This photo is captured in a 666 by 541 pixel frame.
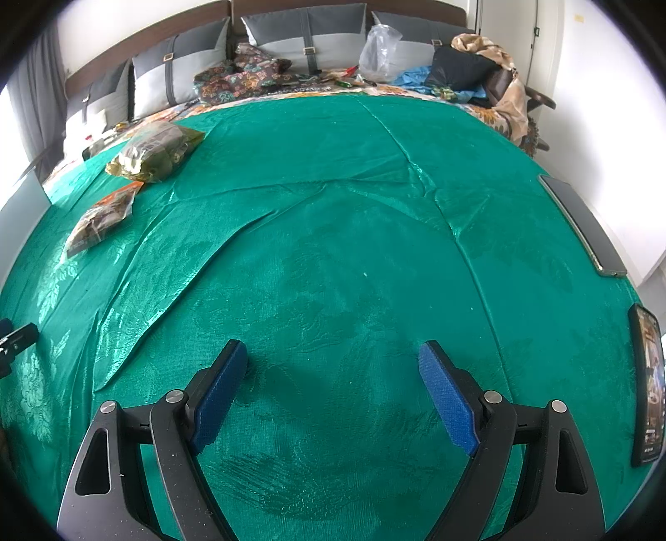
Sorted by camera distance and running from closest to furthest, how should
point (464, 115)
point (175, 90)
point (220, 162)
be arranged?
point (220, 162)
point (464, 115)
point (175, 90)

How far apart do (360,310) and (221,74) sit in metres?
1.181

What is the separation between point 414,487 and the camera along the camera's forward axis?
0.080 meters

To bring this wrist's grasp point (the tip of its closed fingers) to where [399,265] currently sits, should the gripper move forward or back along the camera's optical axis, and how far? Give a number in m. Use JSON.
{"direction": "forward", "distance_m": 0.025}

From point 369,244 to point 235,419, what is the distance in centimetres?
12.9

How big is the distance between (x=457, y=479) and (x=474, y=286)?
11.3 centimetres

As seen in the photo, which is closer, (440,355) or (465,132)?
(440,355)

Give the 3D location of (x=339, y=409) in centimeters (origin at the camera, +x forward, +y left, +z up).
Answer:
(10.5, -0.4, -6.0)

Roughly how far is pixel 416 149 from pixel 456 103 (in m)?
0.771

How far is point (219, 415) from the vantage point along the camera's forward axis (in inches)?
3.00

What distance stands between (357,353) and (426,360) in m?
0.034

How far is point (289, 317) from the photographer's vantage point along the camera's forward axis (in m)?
0.135

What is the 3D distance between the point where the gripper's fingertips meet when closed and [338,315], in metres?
0.018

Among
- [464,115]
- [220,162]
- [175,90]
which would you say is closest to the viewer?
[220,162]

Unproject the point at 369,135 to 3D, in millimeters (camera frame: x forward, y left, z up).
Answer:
(279, -49, 174)

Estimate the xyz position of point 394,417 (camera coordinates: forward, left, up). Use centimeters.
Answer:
(10.2, -3.0, -6.4)

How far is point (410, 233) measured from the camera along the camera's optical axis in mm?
172

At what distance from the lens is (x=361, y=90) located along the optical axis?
2.387ft

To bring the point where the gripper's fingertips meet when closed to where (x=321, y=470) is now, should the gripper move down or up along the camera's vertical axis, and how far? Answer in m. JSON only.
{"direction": "down", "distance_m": 0.047}

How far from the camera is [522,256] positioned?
159 mm

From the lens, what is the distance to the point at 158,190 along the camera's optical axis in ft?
0.739

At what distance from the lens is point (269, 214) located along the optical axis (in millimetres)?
186

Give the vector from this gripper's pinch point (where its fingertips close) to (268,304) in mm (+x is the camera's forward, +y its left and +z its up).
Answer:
(10, 35, 21)

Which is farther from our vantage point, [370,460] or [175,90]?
[175,90]

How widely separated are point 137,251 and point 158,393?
0.125m

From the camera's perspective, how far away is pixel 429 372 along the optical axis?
100mm

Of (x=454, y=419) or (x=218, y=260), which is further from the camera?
(x=218, y=260)
